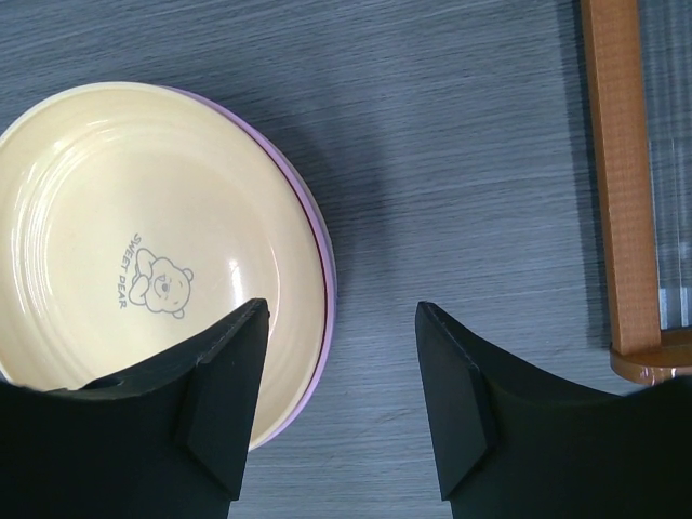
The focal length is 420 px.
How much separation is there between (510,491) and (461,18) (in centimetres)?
21.9

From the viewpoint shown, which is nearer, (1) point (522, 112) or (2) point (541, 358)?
(1) point (522, 112)

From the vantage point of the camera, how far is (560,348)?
0.239 metres

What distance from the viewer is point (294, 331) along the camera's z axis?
21.2 centimetres

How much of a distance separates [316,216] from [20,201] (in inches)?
6.47

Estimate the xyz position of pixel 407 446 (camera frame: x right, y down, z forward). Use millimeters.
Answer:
(37, 118, 265)

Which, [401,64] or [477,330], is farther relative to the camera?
[477,330]

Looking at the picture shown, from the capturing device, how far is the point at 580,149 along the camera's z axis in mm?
218

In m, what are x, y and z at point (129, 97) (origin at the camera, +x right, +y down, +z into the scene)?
(-0.102, -0.075, 0.195)

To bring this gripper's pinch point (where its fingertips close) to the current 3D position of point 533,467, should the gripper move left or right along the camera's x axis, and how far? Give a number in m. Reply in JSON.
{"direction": "right", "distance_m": 0.029}

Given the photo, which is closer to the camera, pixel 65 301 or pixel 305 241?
pixel 305 241

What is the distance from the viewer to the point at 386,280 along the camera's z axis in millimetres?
246

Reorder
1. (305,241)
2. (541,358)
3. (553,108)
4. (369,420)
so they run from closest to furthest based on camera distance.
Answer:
(305,241) < (553,108) < (541,358) < (369,420)

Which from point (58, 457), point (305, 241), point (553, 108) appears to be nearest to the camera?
point (58, 457)

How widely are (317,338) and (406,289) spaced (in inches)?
2.75

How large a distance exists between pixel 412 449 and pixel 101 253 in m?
0.221

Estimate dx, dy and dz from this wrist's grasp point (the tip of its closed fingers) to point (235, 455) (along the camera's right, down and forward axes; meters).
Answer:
(-0.026, 0.033, -0.041)

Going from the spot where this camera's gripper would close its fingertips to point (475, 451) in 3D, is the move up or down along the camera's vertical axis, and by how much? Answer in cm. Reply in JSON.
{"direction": "down", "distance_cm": 1.9}

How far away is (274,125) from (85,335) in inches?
6.76

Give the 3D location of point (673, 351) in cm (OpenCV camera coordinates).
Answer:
(16.1, 4.6, 20.7)

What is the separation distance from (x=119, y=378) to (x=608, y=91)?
219mm

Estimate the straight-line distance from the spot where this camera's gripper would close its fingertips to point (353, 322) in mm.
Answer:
107

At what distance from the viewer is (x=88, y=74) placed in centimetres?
24.7

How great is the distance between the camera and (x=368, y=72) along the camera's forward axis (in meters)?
0.225

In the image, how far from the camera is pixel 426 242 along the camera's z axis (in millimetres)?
238

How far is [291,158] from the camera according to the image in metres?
0.240

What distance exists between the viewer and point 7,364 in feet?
0.759
